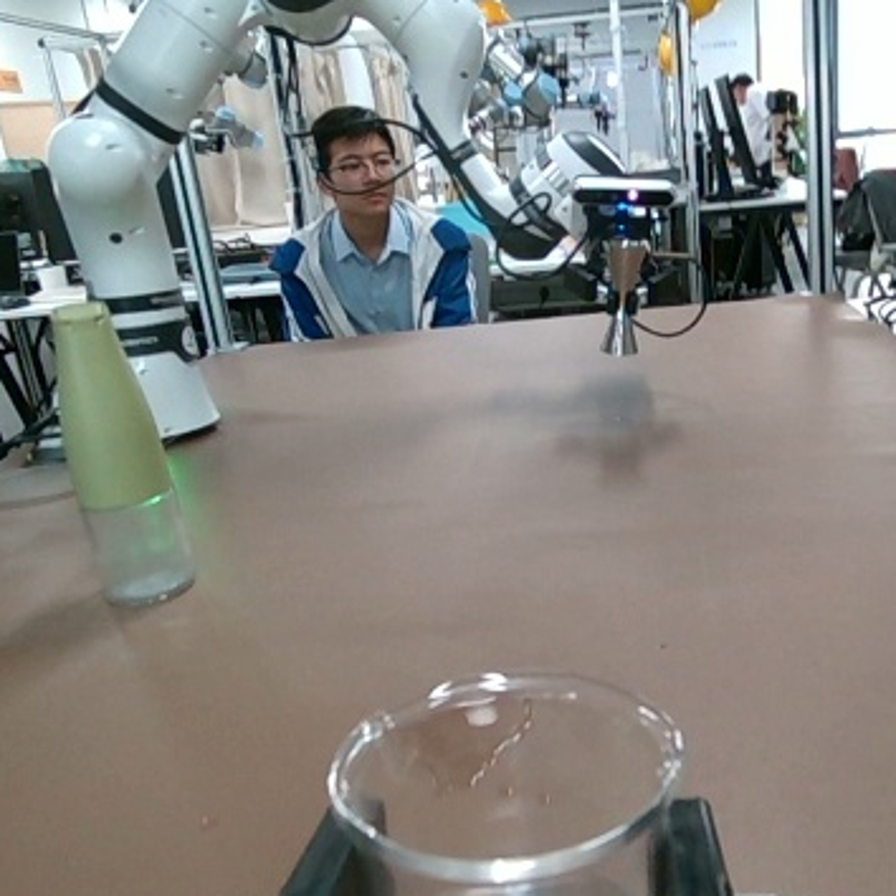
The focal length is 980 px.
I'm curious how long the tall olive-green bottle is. Roughly 24.0 centimetres.
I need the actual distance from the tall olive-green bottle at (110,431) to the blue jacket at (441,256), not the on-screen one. Roughly 166.5 centimetres.
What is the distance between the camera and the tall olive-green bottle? Roughly 74.0 centimetres.
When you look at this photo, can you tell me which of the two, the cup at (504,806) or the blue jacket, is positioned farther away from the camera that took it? The blue jacket.
